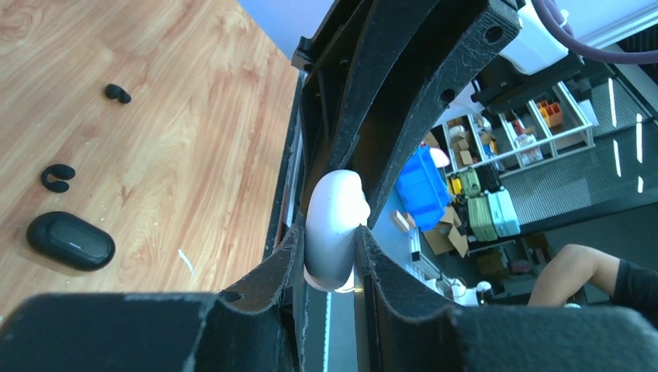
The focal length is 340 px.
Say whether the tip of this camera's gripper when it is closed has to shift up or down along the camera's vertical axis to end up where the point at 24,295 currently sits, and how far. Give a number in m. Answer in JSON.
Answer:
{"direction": "down", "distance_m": 0.067}

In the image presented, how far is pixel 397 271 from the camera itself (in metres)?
0.092

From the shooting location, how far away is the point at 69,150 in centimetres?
32.6

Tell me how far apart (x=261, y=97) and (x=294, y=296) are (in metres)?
0.599

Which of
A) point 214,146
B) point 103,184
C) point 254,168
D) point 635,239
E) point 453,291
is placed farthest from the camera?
point 635,239

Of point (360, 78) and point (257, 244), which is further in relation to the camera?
point (257, 244)

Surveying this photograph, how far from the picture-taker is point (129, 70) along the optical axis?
0.414m

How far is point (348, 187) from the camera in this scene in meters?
0.141

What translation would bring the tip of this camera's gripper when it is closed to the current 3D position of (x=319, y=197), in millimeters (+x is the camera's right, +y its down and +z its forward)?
(-5, -14, -9)

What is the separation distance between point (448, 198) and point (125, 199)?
970 millimetres

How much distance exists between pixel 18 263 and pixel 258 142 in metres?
0.362

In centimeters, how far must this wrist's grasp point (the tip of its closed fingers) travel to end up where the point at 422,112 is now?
7.0

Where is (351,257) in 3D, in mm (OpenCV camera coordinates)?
(7, 27, 134)

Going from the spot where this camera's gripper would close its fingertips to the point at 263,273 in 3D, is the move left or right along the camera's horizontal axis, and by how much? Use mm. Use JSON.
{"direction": "left", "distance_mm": 18}

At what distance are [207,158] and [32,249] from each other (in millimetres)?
228

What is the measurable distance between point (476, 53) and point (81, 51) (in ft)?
1.388

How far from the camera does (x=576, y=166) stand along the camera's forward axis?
163.01 inches

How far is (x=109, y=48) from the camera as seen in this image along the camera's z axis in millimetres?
402

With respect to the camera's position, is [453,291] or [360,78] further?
[453,291]

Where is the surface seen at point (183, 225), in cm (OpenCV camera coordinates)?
(-18.3, 4.4, 40.3)

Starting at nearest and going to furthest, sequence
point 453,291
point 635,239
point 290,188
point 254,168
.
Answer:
1. point 254,168
2. point 290,188
3. point 453,291
4. point 635,239

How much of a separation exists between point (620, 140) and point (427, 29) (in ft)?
16.825

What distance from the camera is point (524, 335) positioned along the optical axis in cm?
3.2

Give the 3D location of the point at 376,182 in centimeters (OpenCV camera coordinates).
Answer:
(2.1, -0.3, 16.9)

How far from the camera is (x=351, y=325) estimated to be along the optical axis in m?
0.614

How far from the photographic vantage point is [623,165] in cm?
388.9
